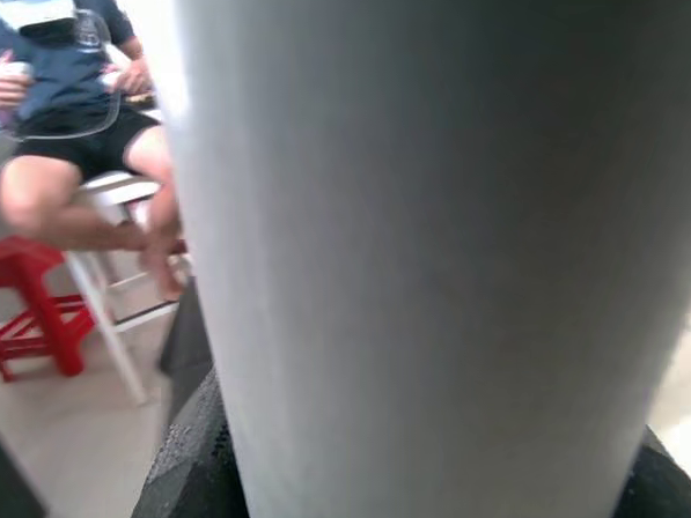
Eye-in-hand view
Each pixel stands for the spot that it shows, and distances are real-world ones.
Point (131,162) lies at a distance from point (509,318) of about 109 cm.
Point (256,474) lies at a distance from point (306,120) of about 5 cm.
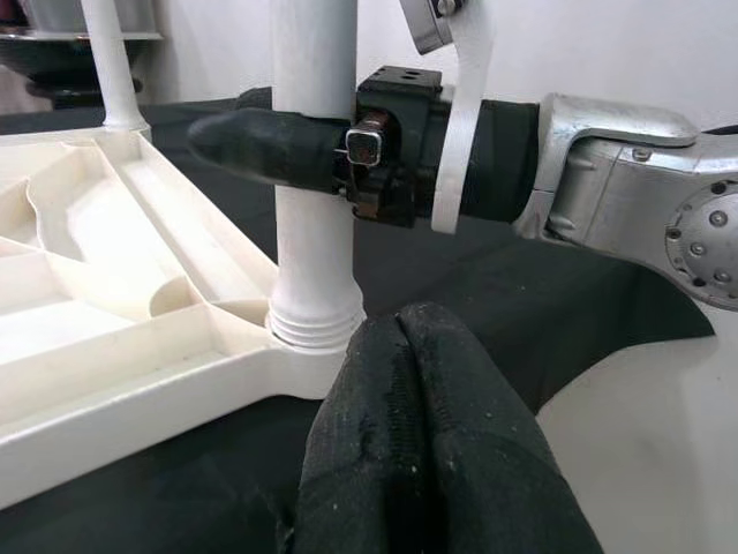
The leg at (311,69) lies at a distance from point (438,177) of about 6 cm.
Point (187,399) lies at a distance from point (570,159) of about 18 cm.
